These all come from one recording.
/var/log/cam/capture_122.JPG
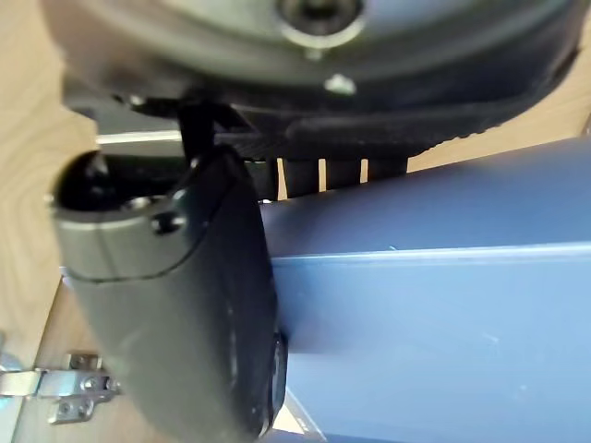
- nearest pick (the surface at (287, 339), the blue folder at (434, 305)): The blue folder at (434, 305)
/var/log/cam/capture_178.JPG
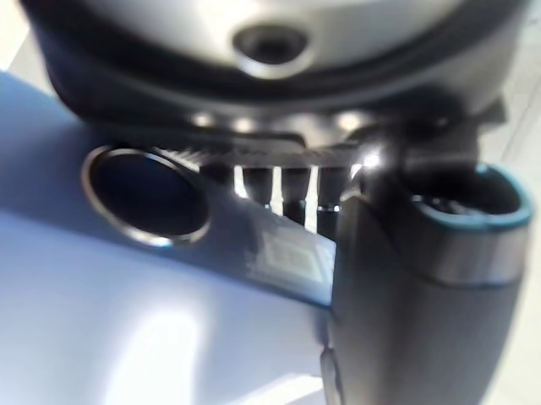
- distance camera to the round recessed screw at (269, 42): 4.3cm
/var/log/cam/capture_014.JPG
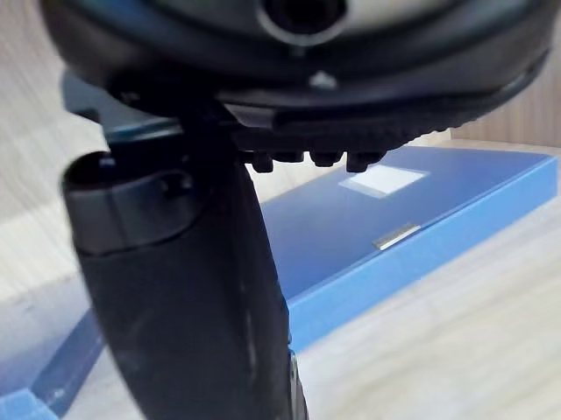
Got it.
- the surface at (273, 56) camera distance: 4.4cm
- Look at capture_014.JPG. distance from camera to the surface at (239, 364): 5.8cm
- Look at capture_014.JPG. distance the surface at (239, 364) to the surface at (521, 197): 25.5cm
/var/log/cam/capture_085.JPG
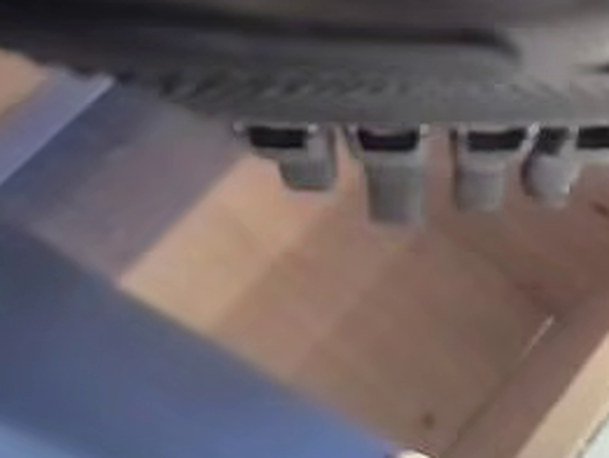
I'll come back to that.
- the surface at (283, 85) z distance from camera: 7.0cm
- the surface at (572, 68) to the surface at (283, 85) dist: 2.8cm
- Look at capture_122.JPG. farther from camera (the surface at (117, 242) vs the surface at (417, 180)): The surface at (417, 180)
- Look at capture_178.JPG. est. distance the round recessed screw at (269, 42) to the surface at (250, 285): 5.0cm
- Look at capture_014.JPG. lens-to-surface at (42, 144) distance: 31.7cm
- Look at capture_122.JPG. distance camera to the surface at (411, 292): 6.5cm
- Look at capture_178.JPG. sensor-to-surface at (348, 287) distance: 6.5cm
